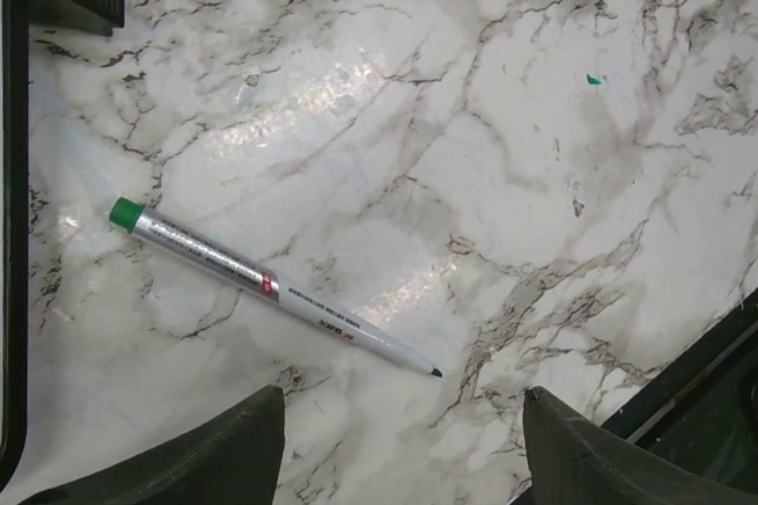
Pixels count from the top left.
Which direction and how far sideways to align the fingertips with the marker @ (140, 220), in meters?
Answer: 0.085 metres to the left
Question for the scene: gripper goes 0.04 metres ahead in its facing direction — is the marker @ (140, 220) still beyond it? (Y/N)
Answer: Y
